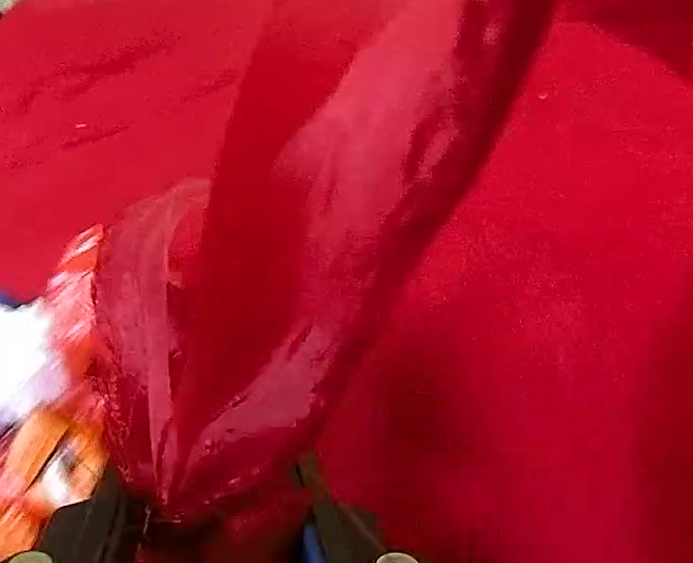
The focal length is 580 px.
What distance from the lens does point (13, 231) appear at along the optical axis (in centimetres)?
36.3

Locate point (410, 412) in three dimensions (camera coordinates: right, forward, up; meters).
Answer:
(0.022, 0.191, -0.043)

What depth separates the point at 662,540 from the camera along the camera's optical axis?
140mm

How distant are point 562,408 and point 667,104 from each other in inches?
6.95

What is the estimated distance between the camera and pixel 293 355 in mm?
82

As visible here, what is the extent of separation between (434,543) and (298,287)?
0.12 m

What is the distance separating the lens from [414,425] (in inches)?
7.40

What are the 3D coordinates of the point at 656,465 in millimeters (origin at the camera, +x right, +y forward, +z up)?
(100, 156, -54)

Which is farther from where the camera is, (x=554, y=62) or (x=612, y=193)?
(x=554, y=62)

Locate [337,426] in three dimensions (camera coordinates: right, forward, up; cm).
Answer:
(-0.2, 19.4, -4.9)

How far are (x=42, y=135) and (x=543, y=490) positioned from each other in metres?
0.48

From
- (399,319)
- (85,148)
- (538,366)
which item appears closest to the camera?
(538,366)

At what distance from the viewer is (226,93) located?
390 mm

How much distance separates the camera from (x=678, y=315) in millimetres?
185

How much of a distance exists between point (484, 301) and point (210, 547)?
148 mm

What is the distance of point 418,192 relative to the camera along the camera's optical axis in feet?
0.24

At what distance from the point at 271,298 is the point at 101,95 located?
0.46 m

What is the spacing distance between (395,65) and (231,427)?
0.185 ft

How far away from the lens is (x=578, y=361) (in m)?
0.19

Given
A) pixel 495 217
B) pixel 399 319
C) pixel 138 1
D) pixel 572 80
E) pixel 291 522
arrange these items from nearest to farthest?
pixel 291 522
pixel 399 319
pixel 495 217
pixel 572 80
pixel 138 1

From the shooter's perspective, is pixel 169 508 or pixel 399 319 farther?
pixel 399 319

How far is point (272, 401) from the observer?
83mm

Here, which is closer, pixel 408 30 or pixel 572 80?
pixel 408 30
